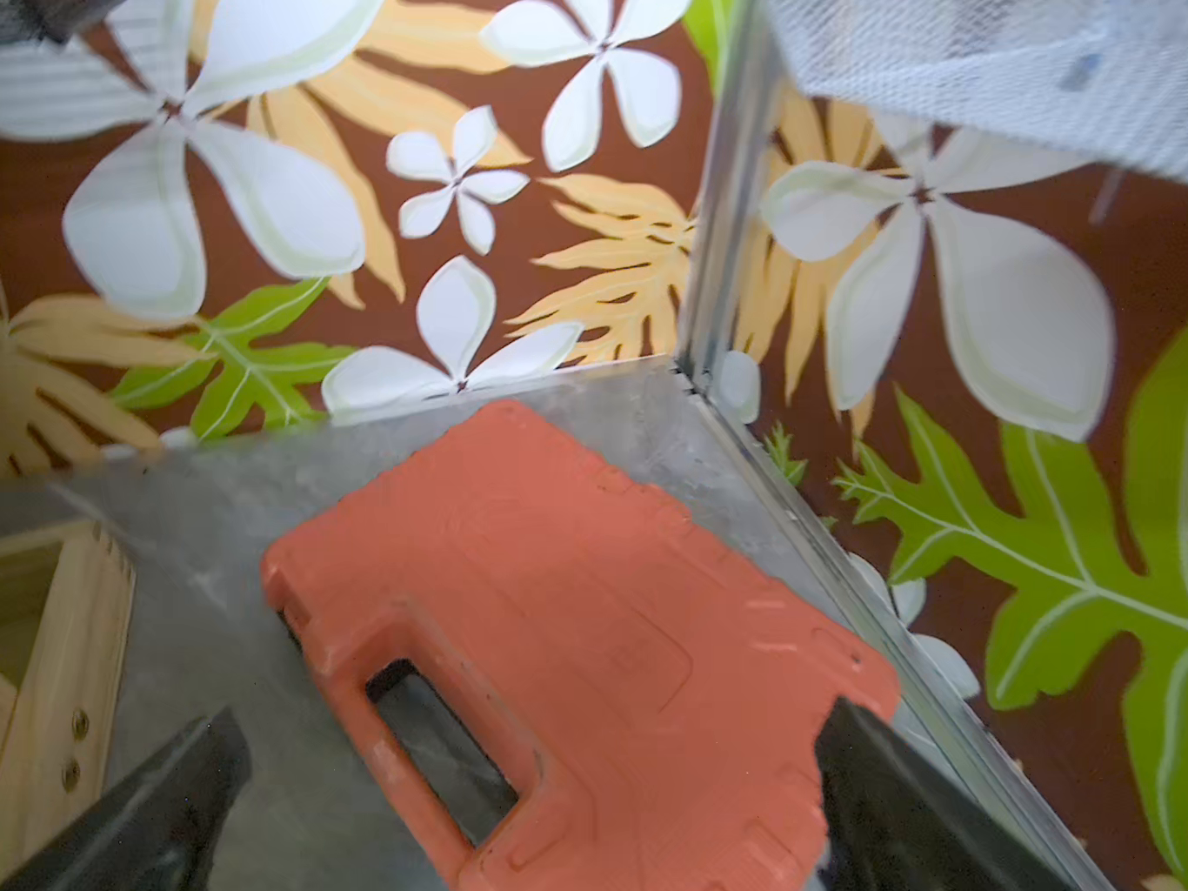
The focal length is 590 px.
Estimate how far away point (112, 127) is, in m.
0.348
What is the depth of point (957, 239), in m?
0.297
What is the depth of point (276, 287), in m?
0.430
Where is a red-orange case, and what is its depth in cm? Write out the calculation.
Pixel: (643, 679)
Opposite edges: (316, 517), (800, 886)
Size in pixels = sqrt((800 - 316)**2 + (886 - 517)**2) = 609 px
True size ~ 25.9 cm
Depth = focal length * true size / size in pixels = 590 * 25.9 / 609 = 25.1 cm
